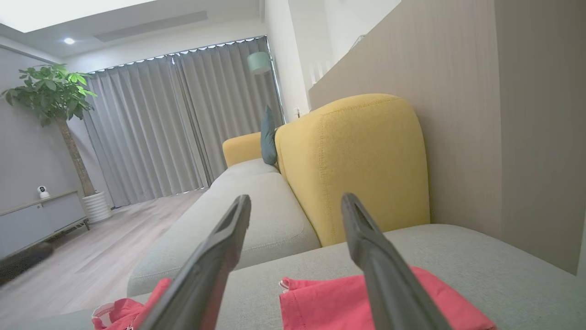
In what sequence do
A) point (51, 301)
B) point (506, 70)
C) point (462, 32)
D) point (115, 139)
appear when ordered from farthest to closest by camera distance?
point (115, 139) > point (51, 301) > point (462, 32) > point (506, 70)

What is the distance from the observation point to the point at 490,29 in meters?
0.374

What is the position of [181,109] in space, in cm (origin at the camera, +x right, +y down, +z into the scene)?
(-173.6, -113.9, 348.2)

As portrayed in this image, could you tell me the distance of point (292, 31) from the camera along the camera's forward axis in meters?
1.759

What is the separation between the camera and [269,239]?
0.644m

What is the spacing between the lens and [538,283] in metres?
0.276

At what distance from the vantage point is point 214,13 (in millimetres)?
2972

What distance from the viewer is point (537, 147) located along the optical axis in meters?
0.416

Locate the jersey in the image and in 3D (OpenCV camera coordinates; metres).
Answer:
(124, 314), at (-0.256, 0.199, 0.331)

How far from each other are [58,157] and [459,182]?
13.232 ft

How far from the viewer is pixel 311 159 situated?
59.5 cm

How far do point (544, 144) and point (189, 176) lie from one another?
3.913 metres

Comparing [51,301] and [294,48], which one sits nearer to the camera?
[51,301]

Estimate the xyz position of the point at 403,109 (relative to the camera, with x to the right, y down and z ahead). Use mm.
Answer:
(274, -183, 557)

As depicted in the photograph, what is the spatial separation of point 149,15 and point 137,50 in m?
0.722

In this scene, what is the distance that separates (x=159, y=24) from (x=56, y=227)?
275.1 cm

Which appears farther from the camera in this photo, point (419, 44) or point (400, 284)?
point (419, 44)

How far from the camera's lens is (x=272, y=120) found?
191.4 cm
